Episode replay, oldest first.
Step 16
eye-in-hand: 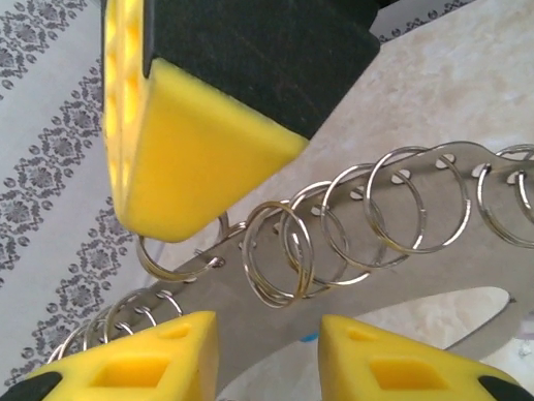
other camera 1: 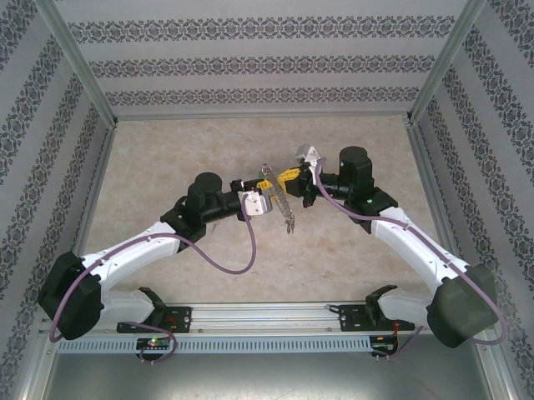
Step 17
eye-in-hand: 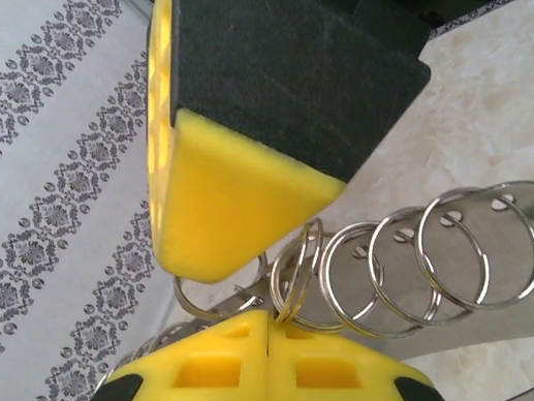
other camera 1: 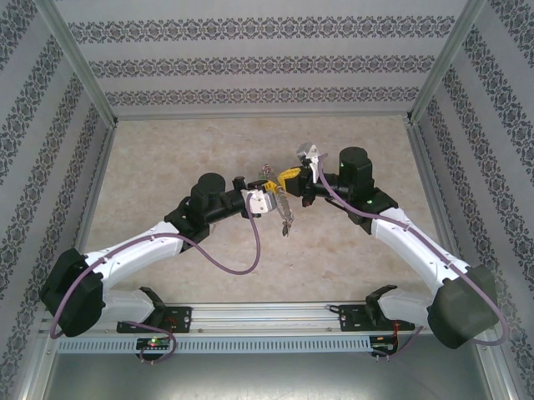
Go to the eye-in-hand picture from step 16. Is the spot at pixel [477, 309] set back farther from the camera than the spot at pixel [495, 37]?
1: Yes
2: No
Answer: 2
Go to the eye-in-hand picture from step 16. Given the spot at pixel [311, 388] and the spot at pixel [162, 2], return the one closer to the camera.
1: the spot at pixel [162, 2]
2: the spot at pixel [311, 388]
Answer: 1
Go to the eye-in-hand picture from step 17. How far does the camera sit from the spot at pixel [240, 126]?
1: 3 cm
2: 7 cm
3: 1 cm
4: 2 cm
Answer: 2
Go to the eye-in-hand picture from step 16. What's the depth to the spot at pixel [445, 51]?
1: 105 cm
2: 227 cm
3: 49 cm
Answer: 3
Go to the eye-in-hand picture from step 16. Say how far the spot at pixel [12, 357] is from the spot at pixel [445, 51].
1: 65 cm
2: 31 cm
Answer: 1
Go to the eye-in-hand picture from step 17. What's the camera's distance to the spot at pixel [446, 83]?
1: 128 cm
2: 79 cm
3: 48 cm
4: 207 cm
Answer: 3
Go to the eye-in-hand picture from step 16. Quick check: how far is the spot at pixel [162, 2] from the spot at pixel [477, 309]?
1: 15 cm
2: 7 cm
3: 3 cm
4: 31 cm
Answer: 4
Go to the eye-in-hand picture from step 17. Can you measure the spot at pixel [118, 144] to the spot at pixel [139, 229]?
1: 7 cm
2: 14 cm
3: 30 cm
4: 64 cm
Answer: 2
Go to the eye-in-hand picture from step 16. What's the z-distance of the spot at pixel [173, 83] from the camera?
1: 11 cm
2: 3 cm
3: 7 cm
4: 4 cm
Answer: 3
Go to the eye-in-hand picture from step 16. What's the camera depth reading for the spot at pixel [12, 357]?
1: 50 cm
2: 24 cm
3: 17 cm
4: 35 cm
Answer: 1
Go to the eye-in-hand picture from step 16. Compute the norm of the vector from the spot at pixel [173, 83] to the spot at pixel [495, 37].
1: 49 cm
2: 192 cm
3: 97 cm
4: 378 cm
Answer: 1
